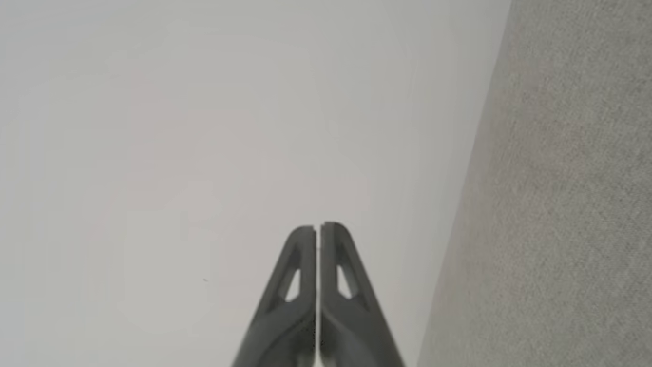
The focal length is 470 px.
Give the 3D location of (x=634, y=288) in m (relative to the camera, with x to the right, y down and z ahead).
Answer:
(0.129, 0.044, 0.200)

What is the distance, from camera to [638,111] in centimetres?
19.6

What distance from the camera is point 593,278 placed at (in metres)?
0.23

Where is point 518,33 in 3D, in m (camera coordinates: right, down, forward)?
(0.133, -0.104, 0.319)

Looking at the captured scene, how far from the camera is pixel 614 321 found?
0.696 feet

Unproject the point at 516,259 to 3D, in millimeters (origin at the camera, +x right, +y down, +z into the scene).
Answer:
(122, 48, 306)

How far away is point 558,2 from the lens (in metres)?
0.27

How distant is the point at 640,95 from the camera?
7.68 inches

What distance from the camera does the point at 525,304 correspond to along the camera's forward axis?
0.964 ft

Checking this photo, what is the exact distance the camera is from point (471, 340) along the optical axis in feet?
1.26

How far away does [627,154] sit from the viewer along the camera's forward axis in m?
0.20

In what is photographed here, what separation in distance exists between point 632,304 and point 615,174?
56mm

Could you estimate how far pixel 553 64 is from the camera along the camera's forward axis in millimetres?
267
